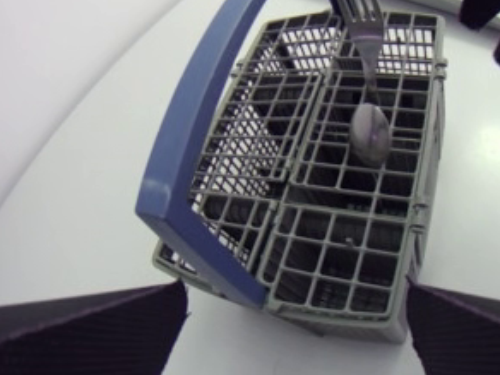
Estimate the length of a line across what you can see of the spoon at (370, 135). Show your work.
Real span ≈ 3.5 cm
Endpoints: (370, 103), (370, 166)
Apparent span = 166 − 103 = 63 px
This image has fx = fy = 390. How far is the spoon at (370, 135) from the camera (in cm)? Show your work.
Distance from the camera = focal length × real span ÷ apparent span = 390 × 3.5 ÷ 63 = 21.7 cm
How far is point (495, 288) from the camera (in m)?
0.265
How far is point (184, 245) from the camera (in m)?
0.141
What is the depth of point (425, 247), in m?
0.298
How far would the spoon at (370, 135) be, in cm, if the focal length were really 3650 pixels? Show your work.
Distance from the camera = focal length × real span ÷ apparent span = 3650 × 3.5 ÷ 63 = 202.8 cm
